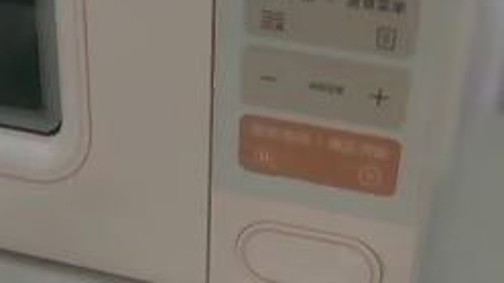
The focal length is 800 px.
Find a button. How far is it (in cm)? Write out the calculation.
Location: (293, 257)
Edges: (239, 246), (380, 274)
Size in the image = √((380 − 239)² + (274 − 246)²) = 144 px
Actual size ≈ 5.6 cm
Depth = focal length × actual size ÷ size in the image = 800 × 5.6 ÷ 144 = 31.1 cm
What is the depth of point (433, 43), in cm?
26.1
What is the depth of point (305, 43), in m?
0.271
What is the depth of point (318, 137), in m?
0.285
